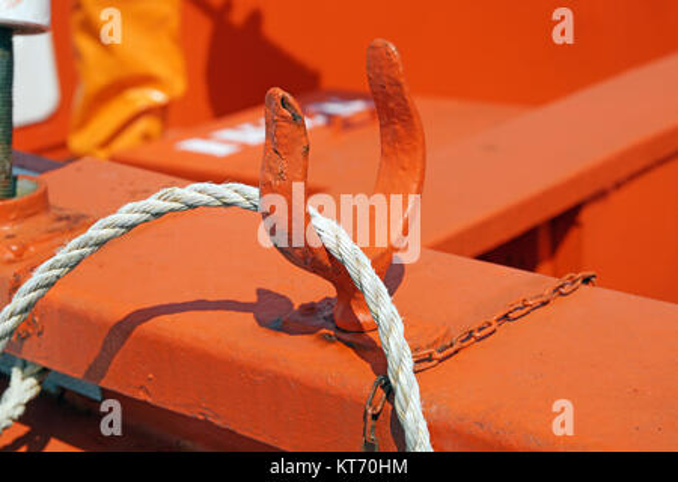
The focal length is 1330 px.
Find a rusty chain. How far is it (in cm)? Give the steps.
Pixel: (466, 342)
Edges: (363, 414), (592, 273)
Apparent size = sqrt((592 - 363)^2 + (414 - 273)^2) = 269 px
Actual size: about 13.4 cm
Depth = focal length * actual size / apparent size = 1330 * 13.4 / 269 = 66.3 cm
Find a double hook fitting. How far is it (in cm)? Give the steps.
Pixel: (389, 175)
Edges: (338, 326), (377, 39)
Apparent size = sqrt((377 - 338)^2 + (326 - 39)^2) = 290 px
Actual size: about 14.1 cm
Depth = focal length * actual size / apparent size = 1330 * 14.1 / 290 = 64.7 cm
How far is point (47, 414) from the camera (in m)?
0.838
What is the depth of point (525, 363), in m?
0.643
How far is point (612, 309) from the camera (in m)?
0.698
